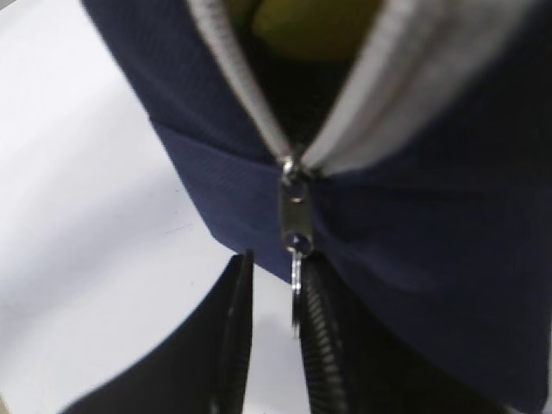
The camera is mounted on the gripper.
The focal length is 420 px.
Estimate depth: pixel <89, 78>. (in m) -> 0.354 metres
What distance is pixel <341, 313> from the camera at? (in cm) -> 8.5 centimetres
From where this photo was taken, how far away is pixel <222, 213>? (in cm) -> 14.2 centimetres
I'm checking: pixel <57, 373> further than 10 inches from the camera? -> No
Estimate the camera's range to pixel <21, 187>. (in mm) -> 281 millimetres
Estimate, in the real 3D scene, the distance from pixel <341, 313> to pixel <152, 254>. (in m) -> 0.150 metres
